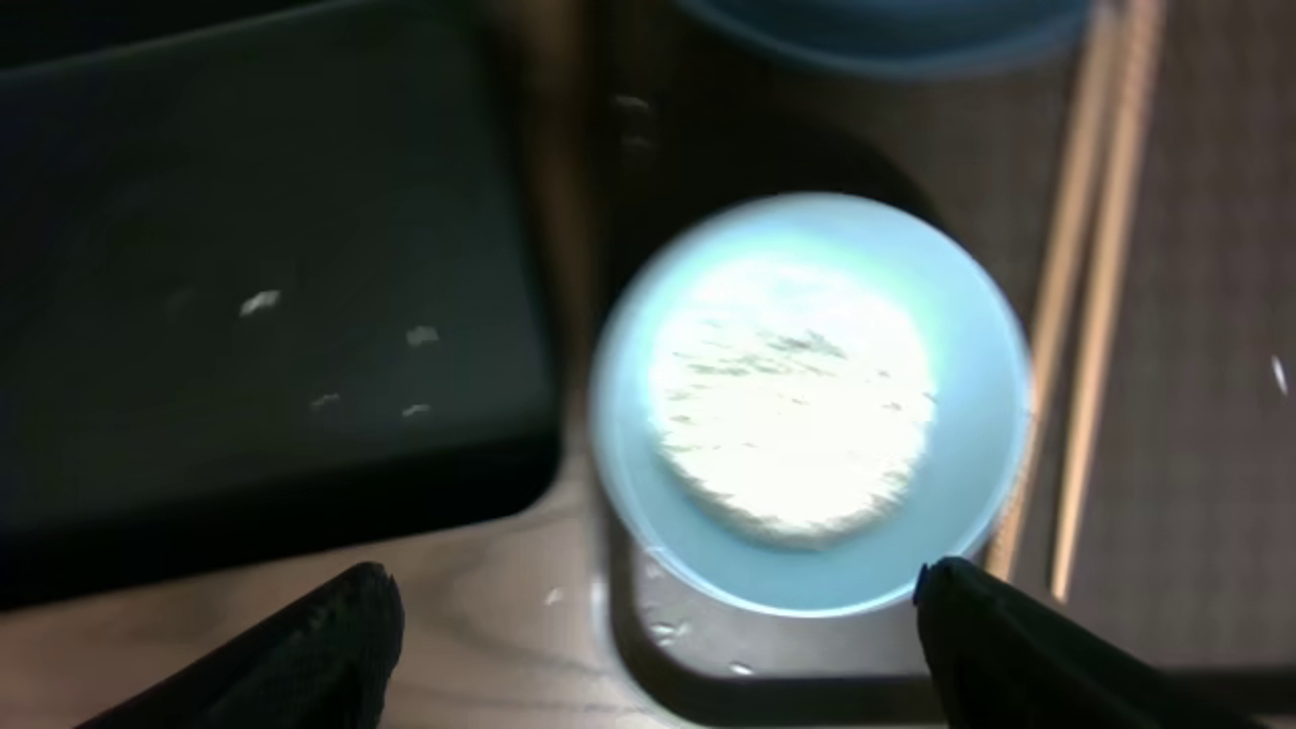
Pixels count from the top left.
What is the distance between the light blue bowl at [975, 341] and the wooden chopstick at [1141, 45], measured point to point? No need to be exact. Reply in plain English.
Between the light blue bowl at [975, 341] and the wooden chopstick at [1141, 45], the distance is 5 inches.

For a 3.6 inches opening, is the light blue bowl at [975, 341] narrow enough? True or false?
false

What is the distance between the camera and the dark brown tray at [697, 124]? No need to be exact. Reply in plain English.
The range from the camera to the dark brown tray at [697, 124] is 9 inches.

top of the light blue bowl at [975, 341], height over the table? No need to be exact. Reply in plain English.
The top of the light blue bowl at [975, 341] is 2 inches above the table.

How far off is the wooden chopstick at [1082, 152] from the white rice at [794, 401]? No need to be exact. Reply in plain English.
The Euclidean distance from the white rice at [794, 401] to the wooden chopstick at [1082, 152] measures 5 inches.

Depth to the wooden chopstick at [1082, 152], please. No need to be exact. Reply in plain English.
The range from the camera to the wooden chopstick at [1082, 152] is 9 inches.

